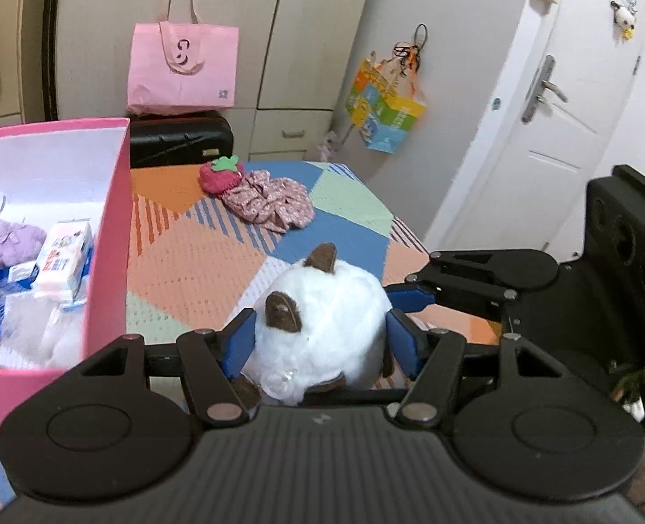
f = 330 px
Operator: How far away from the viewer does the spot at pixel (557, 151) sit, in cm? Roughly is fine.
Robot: Around 91 centimetres
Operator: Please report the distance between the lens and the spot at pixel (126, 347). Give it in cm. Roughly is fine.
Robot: Around 8 centimetres
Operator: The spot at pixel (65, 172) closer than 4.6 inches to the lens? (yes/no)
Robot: No
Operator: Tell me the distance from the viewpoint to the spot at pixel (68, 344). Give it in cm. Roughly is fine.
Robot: Around 16 centimetres
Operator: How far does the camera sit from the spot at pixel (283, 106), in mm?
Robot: Around 1122 millimetres
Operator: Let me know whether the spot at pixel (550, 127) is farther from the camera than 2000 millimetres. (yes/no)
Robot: No
